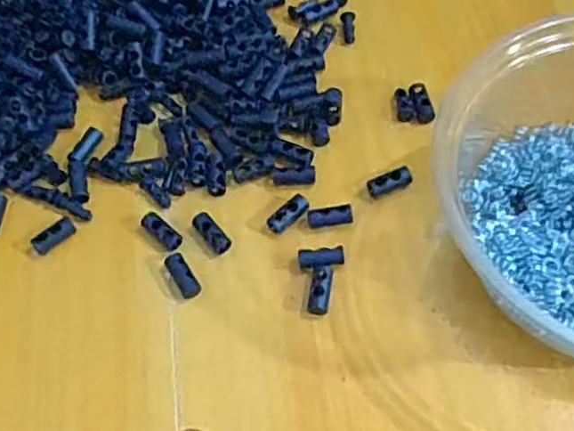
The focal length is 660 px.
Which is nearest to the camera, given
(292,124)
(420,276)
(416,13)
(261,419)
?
(261,419)

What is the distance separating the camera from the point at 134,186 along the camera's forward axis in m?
0.286

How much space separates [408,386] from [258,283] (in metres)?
0.070

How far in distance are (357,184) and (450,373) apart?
3.45 inches

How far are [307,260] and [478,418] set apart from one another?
0.085 meters

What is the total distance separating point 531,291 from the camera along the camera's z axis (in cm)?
23.0

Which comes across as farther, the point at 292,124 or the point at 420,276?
the point at 292,124

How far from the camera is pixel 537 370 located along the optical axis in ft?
0.785

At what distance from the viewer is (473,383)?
0.783ft

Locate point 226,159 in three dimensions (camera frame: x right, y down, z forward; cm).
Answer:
(-2.6, -2.4, 28.7)

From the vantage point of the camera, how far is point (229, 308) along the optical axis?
259mm

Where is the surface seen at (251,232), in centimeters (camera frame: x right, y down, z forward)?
(-1.5, 0.7, 27.4)

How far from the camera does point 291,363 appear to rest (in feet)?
0.810

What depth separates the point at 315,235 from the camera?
27.0cm

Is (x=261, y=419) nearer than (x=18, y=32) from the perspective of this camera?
Yes

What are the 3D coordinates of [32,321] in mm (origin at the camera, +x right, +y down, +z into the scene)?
(-100, 42, 259)

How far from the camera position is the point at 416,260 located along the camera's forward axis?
26.5cm

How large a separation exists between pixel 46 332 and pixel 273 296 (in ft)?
0.294

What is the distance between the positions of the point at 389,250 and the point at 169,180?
9.8 cm

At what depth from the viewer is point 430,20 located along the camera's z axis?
32.6 cm

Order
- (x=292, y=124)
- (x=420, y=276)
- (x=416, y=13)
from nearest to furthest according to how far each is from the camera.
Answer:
(x=420, y=276) → (x=292, y=124) → (x=416, y=13)

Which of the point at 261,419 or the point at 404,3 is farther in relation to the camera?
the point at 404,3

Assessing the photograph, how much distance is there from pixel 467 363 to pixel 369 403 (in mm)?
39
